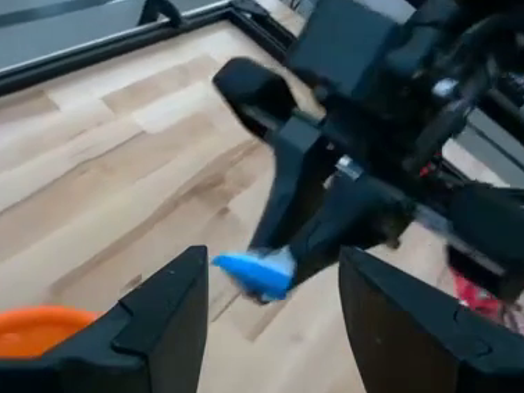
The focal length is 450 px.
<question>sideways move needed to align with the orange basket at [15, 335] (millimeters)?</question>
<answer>142 millimeters left</answer>
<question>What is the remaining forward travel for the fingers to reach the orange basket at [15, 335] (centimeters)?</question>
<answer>12.5 centimeters</answer>
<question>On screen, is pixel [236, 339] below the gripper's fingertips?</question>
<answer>yes</answer>
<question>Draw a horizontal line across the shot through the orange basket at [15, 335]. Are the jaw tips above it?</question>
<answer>yes</answer>
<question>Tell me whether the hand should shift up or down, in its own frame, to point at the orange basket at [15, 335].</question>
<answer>down</answer>
